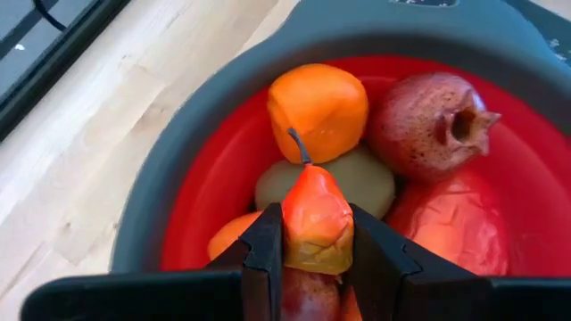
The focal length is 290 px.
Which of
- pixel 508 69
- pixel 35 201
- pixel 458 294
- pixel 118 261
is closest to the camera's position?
pixel 458 294

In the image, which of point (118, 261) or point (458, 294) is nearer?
point (458, 294)

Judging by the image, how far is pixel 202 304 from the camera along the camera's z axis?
0.036 meters

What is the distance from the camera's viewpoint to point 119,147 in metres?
0.333

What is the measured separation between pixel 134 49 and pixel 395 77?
35.4 cm

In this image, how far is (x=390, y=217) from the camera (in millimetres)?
137

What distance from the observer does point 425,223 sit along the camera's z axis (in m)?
0.123

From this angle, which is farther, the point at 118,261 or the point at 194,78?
the point at 194,78

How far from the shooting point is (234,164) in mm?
128

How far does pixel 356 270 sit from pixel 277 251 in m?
0.030

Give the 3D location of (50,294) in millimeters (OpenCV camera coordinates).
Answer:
(-30, 16, 36)

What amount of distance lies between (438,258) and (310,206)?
0.040 meters

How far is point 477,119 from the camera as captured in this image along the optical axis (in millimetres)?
101

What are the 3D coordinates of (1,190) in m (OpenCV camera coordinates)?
(-0.322, 0.030, 0.321)

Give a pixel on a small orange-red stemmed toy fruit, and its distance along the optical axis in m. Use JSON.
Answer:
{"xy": [316, 222], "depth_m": 0.091}

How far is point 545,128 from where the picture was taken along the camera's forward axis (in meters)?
0.122

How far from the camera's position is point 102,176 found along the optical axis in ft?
1.067

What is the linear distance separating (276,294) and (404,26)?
0.359 ft
